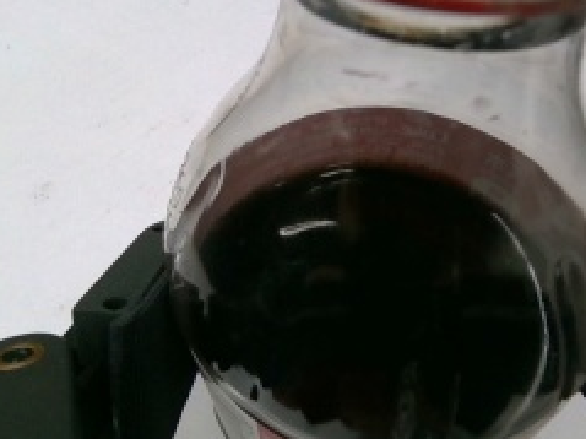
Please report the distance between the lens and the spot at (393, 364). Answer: I'd estimate 6.6 cm.
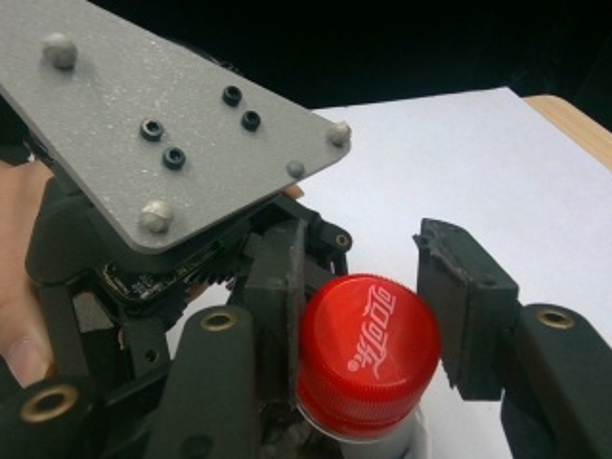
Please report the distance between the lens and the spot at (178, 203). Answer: I'd estimate 9.9 cm.
